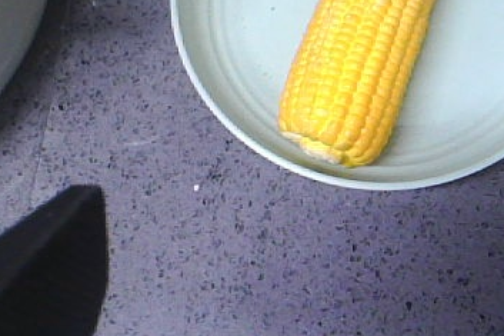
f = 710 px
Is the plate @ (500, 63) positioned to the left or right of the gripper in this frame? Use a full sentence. Relative to the end effector, the plate @ (500, 63) falls on the right.
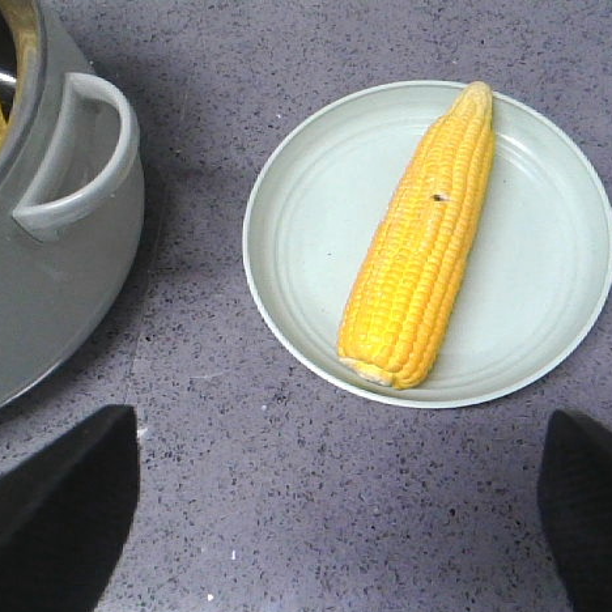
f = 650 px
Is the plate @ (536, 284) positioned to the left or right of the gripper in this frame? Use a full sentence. Relative to the end effector, the plate @ (536, 284) falls on the right.
